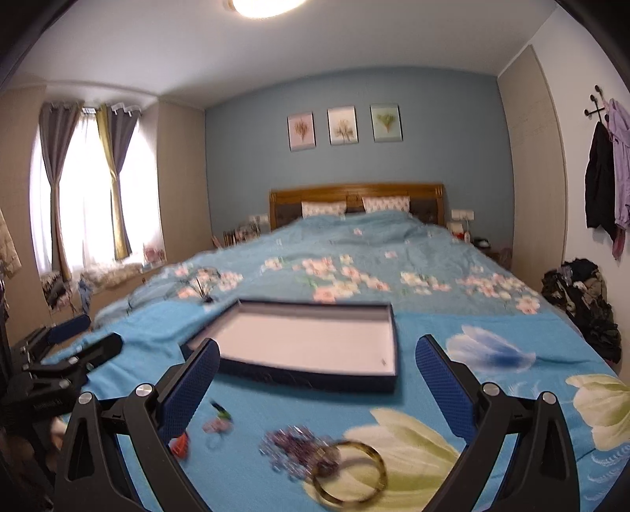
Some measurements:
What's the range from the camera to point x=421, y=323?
It's 37.1 cm away.
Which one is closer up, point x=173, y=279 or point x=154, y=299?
Going with point x=154, y=299.
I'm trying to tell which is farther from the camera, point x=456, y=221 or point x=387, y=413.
It's point x=456, y=221.
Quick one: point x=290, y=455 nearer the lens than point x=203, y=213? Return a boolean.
True
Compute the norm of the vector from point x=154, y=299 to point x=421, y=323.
Around 93.2 cm.
